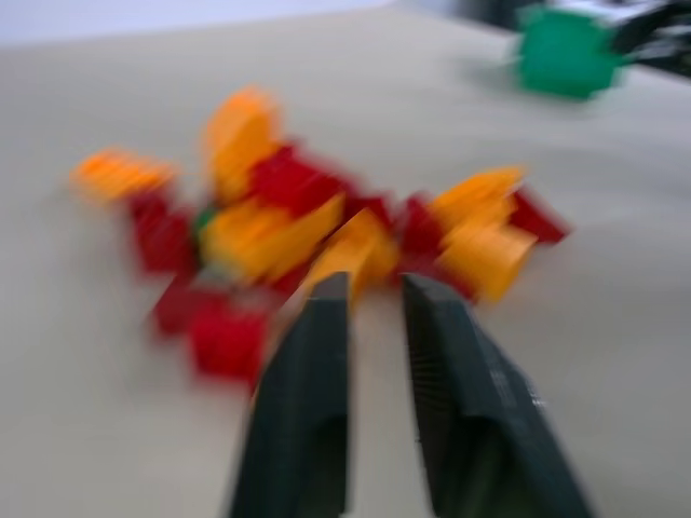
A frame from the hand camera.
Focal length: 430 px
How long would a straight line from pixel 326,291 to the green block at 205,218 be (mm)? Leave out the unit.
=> 154
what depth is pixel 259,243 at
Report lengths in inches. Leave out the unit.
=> 7.6
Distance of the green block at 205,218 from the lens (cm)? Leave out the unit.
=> 21.8
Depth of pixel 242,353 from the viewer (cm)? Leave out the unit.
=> 16.5
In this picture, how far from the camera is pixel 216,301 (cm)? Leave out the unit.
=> 19.2
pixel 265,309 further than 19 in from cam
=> nope
